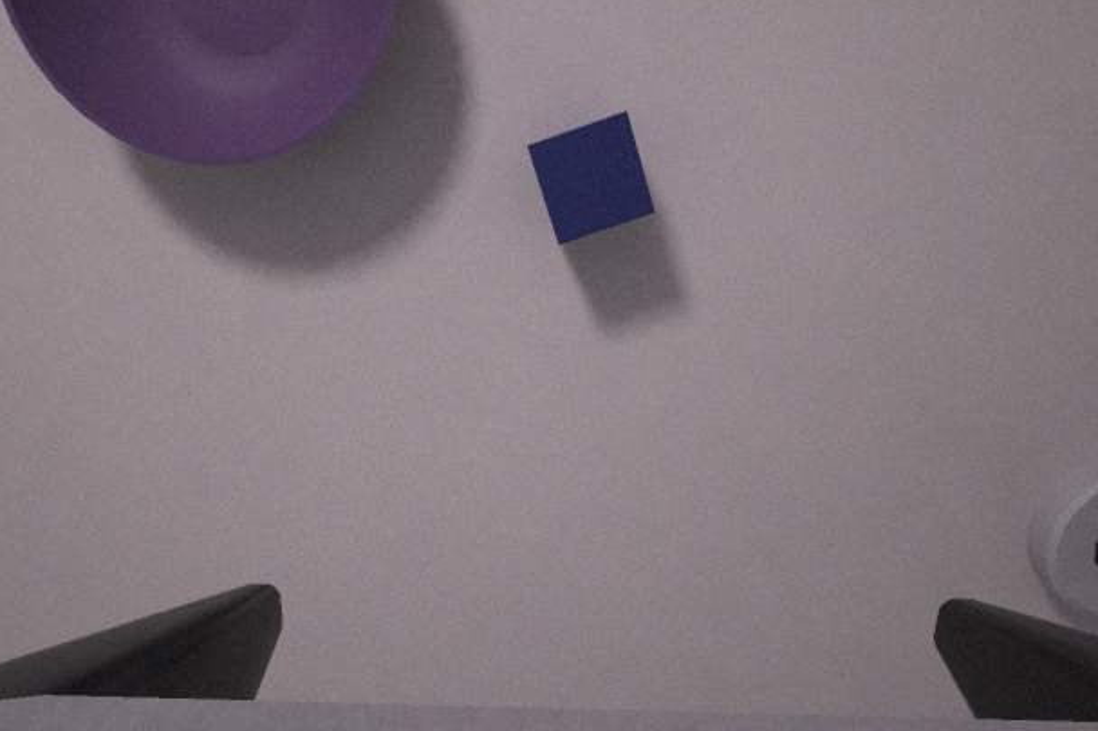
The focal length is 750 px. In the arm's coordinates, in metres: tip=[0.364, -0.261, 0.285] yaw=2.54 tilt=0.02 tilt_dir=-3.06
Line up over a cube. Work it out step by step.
Cube: pixel (591, 177)
Going straight down, the gripper lands at: (554, 292)
Offset right in the picture ≈ 0.014 m
Offset up in the picture ≈ 0.058 m
Picture right, in the arm's axes = (cos(yaw), sin(yaw)) = (cos(2.54), sin(2.54)) = (-0.824, 0.566)
Picture up, in the arm's axes = (-sin(yaw), cos(yaw)) = (-0.566, -0.824)
Move = offset right × picture right + offset up × picture up = 0.014 × (-0.824, 0.566) + 0.058 × (-0.566, -0.824) = (-0.044, -0.040) m
Goal = tip + move = (0.364, -0.261) + (-0.044, -0.040) = (0.320, -0.301) m
Length of the move = √((-0.044)² + (-0.040)²) = 0.059 m
Already lined up (within 0.02 m)? 0.059 ≥ 0.02, so no
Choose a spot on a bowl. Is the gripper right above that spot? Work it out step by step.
Bowl: pixel (204, 42)
Going straight down, the gripper lands at: (554, 292)
Offset right in the picture ≈ -0.166 m
Offset up in the picture ≈ 0.116 m
Picture right, in the arm's axes = (cos(yaw), sin(yaw)) = (cos(2.54), sin(2.54)) = (-0.824, 0.566)
Picture up, in the arm's axes = (-sin(yaw), cos(yaw)) = (-0.566, -0.824)
Move = offset right × picture right + offset up × picture up = -0.166 × (-0.824, 0.566) + 0.116 × (-0.566, -0.824) = (0.071, -0.190) m
Goal = tip + move = (0.364, -0.261) + (0.071, -0.190) = (0.435, -0.451) m
Length of the move = √(0.071² + (-0.190)²) = 0.203 m
Lined up (within 0.02 m)? 0.203 ≥ 0.02, so no
